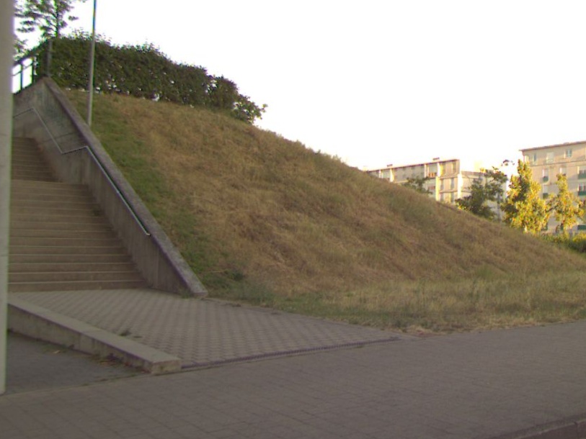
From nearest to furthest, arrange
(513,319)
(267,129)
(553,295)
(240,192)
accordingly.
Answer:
(513,319) → (553,295) → (240,192) → (267,129)

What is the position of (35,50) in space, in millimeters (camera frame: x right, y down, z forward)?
(-7661, -4928, 23007)

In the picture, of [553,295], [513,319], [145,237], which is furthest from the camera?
[145,237]

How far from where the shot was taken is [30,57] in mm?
22921

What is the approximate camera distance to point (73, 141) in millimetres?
19744

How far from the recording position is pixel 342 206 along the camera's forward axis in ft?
69.8

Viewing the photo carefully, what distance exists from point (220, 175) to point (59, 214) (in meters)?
4.67

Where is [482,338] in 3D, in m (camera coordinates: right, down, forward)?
(2.32, 1.41, 8.53)

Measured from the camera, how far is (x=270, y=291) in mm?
12855

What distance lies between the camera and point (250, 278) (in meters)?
14.8

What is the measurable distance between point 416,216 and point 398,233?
8.65 feet

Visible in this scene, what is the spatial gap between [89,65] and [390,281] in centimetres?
1253

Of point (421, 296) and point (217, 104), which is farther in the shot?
point (217, 104)

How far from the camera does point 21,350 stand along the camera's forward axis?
873cm

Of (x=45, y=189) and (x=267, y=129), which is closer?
(x=45, y=189)

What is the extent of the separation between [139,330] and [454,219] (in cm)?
1625

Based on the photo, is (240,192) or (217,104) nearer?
(240,192)

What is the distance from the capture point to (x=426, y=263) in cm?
1883

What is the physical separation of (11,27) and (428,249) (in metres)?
15.4

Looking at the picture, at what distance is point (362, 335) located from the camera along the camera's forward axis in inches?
343

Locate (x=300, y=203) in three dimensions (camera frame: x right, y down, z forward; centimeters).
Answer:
(25, -44, 2021)

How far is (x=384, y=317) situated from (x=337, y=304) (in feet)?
6.04

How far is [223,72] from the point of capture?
25.7 metres
